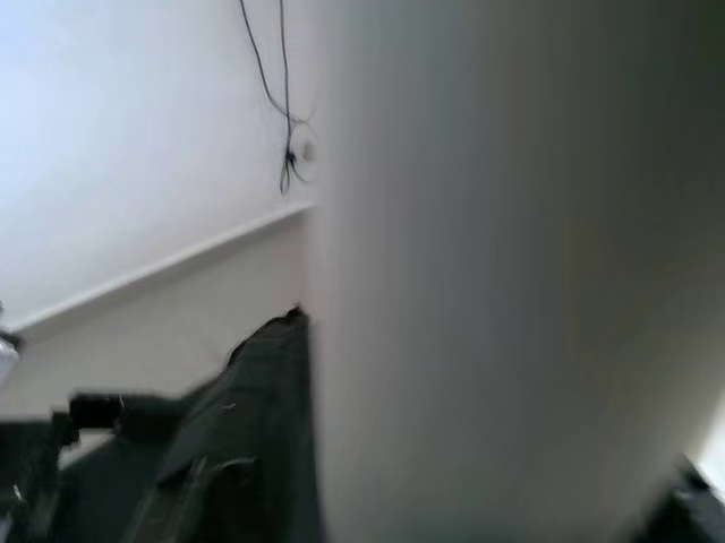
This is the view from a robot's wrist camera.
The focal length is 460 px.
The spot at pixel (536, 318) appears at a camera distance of 3 in.
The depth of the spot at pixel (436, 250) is 4 in.
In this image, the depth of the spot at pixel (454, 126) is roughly 4 in.
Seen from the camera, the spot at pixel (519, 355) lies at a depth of 3 in.
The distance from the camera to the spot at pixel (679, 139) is 3 in.
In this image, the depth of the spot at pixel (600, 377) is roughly 3 in.
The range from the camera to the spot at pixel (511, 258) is 3 in.
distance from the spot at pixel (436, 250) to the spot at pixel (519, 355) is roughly 1 in
